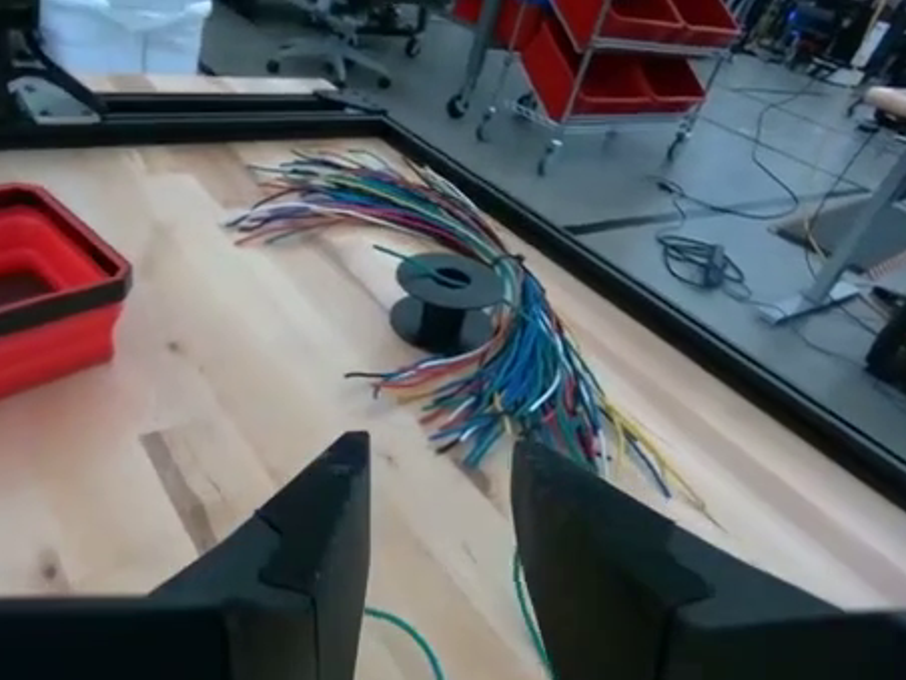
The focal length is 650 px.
Operator: Along the approach direction, how far must the gripper still advance to reach the small black spool at <441, 321>? I need it in centimetres. Number only.
Robot: 28.0
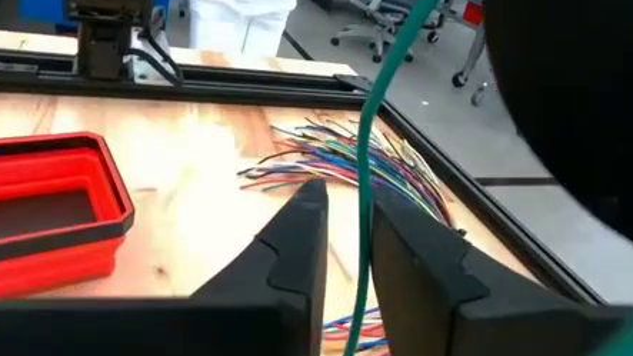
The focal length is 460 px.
Operator: Along the approach direction, how far must the gripper still advance to reach the red box at <22, 210>? I need it in centimetres. Number only.
Robot: 19.3
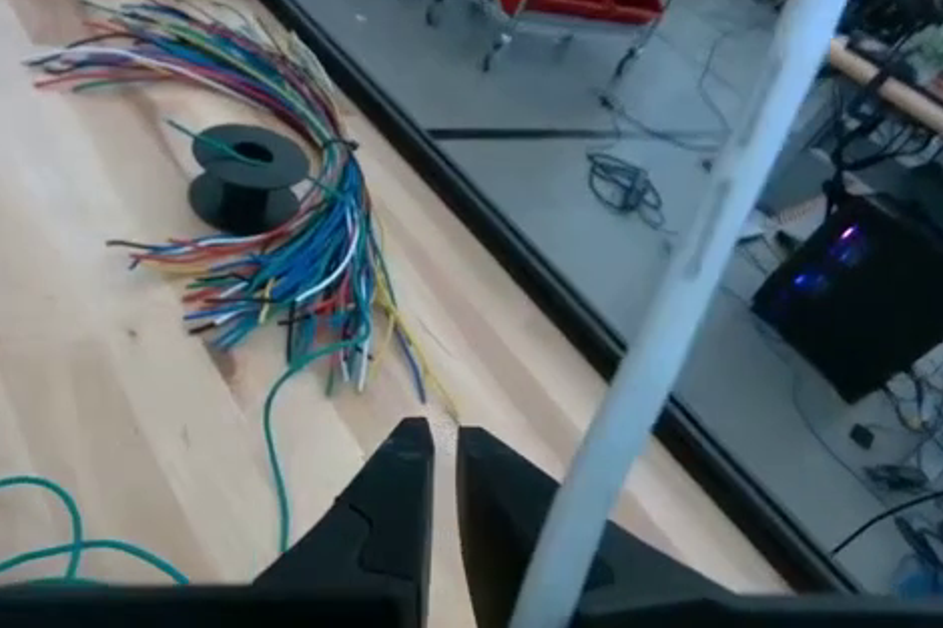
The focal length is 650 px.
Operator: Along the approach direction, how far must the gripper still advance to reach the small black spool? I need it in centimetres. Number only.
Robot: 28.1
